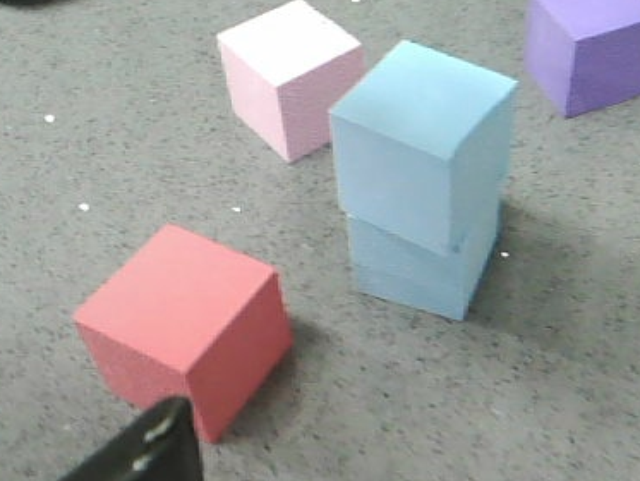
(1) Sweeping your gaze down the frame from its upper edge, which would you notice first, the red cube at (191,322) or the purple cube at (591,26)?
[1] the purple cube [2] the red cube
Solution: 1
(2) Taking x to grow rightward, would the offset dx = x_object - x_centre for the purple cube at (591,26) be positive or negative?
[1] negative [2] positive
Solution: 2
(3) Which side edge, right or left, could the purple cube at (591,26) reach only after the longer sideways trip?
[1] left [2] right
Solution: 1
